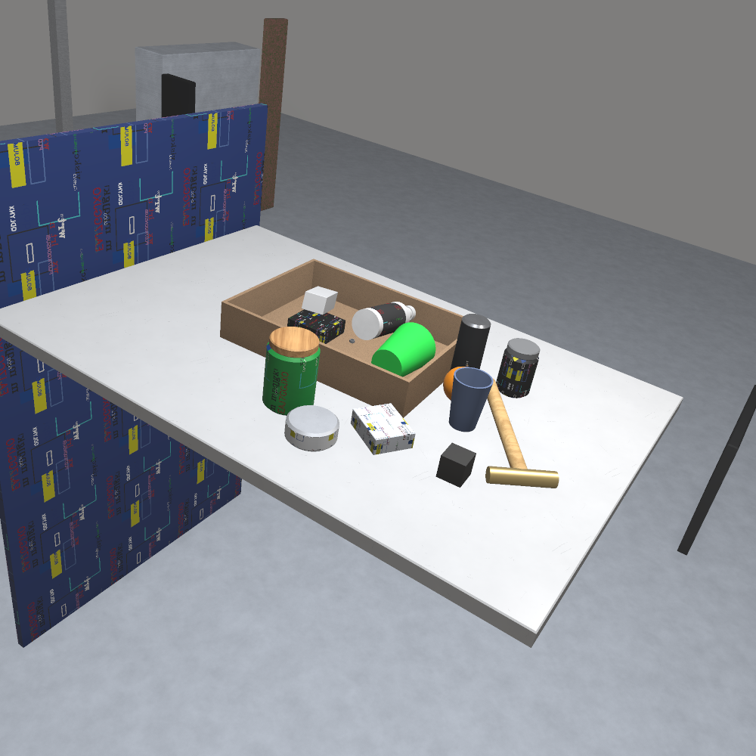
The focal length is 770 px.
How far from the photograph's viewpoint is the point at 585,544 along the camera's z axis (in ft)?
3.612

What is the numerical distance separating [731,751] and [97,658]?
5.178 feet

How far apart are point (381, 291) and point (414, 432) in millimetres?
408

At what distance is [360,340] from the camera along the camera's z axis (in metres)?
1.517

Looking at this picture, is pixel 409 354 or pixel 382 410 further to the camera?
pixel 409 354

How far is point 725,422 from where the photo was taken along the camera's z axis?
10.776 feet

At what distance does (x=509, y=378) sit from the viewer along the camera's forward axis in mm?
1398

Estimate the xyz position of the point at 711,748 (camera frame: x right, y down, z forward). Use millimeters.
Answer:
(826, 918, 1899)

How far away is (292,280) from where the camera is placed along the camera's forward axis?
1589mm

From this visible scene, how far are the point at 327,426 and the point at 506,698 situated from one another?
1.116 metres

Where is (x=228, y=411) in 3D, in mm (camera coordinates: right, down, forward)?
(-244, 55, 1251)

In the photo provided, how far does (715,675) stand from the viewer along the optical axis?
2.097m

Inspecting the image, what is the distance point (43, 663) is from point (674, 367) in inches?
116.70

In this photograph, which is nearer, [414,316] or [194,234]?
[414,316]

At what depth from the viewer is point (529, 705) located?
6.321ft

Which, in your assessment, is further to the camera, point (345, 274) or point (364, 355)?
point (345, 274)

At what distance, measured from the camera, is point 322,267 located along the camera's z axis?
64.35 inches
